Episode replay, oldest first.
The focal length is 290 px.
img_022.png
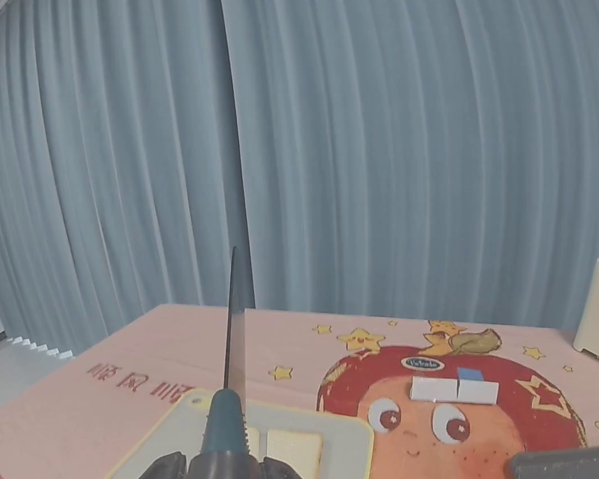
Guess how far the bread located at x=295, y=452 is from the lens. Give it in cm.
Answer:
Roughly 25.1cm.
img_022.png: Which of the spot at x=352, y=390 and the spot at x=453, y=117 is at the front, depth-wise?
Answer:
The spot at x=352, y=390.
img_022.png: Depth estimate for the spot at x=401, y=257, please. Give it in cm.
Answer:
Roughly 104.2cm.
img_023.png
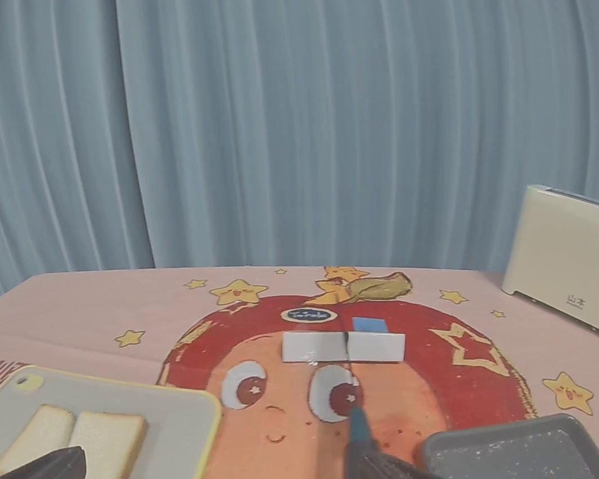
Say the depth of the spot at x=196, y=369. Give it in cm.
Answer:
Roughly 24.9cm.
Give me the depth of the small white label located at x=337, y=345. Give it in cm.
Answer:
Roughly 26.9cm.
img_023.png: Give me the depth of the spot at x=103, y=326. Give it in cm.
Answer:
Roughly 31.6cm.
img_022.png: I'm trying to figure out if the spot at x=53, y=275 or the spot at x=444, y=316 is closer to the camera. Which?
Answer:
The spot at x=444, y=316.
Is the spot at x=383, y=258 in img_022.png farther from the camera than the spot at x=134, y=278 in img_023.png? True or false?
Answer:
True.
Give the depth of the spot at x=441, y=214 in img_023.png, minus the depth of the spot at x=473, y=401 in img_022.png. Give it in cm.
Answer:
64.7cm.
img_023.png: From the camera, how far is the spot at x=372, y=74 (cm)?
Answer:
Roughly 85.4cm.
